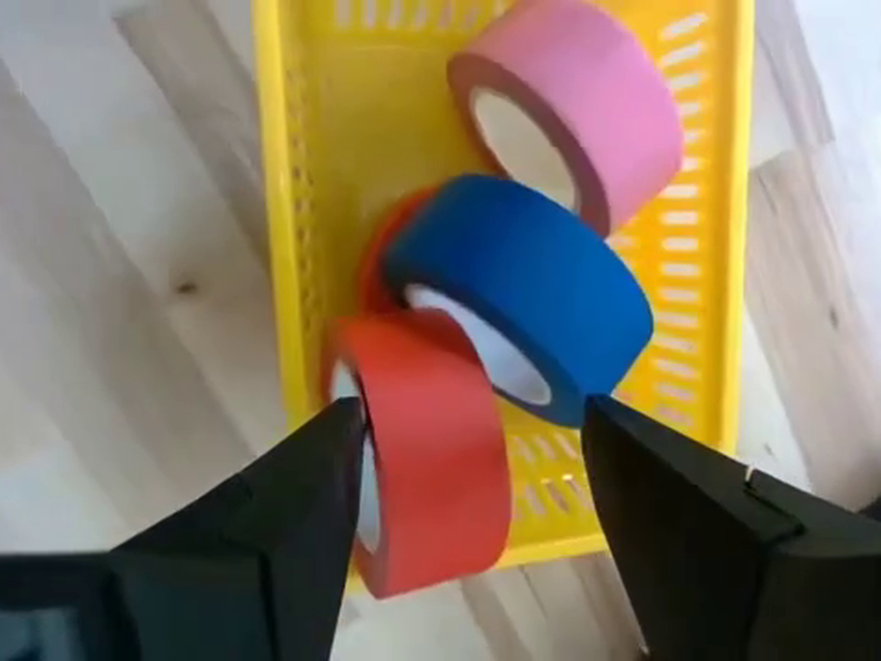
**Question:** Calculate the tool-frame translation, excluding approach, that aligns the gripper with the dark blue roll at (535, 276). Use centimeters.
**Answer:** 0.9 cm to the right, 2.6 cm up.

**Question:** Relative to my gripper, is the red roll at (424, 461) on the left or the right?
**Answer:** left

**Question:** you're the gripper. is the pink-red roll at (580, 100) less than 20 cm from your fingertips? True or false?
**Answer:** True.

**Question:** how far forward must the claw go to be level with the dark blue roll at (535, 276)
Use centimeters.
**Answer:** Approx. 1.2 cm.

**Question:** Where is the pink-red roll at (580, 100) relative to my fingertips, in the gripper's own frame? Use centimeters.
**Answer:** 2.0 cm to the right, 5.6 cm up, 3.2 cm forward.

